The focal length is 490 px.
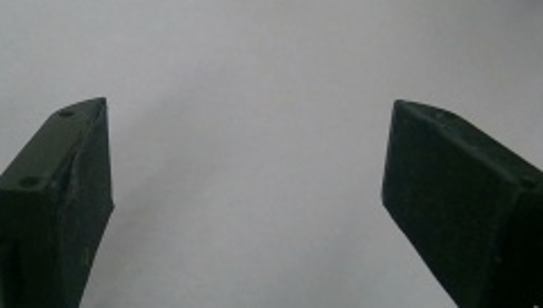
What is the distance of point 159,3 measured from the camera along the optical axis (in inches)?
6.80

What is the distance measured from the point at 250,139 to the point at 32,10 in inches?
3.31

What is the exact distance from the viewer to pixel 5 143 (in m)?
0.131

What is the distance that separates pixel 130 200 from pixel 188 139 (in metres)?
0.029

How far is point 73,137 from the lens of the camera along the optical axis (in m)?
0.079

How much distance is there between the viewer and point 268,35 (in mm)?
189

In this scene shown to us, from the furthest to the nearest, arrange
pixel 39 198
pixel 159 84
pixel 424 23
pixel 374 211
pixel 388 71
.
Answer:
pixel 424 23 > pixel 388 71 > pixel 374 211 > pixel 159 84 > pixel 39 198

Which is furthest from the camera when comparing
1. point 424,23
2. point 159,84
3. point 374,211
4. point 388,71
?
point 424,23

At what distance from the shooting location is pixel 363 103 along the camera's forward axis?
0.198m

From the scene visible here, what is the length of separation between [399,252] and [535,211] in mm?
107

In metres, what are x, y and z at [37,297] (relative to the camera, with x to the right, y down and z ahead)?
(-0.033, 0.021, 0.067)

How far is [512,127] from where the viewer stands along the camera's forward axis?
0.757 ft

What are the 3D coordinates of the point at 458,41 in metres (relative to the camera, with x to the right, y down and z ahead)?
(0.085, -0.052, 0.238)

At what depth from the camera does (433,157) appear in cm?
9.3

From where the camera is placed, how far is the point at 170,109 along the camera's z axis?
0.159 metres

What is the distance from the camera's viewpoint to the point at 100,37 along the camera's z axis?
0.515 ft

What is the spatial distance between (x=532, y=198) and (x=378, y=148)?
0.389ft

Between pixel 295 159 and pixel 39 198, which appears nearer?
pixel 39 198

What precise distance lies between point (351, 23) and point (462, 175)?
0.139 meters

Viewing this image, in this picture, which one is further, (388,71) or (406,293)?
(388,71)

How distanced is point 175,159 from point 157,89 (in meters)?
0.025

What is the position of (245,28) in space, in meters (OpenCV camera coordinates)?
(-0.010, -0.048, 0.186)

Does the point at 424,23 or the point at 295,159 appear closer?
the point at 295,159
